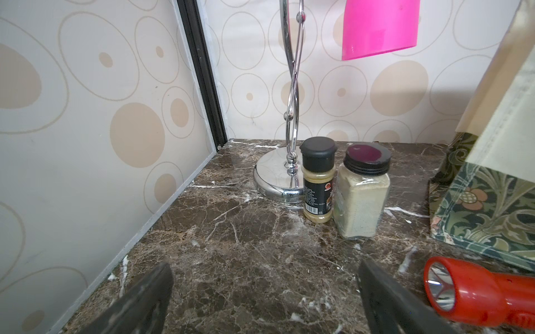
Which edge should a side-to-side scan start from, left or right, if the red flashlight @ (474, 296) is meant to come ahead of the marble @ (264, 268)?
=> right
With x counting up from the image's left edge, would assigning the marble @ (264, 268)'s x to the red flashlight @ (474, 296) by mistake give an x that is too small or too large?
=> too small
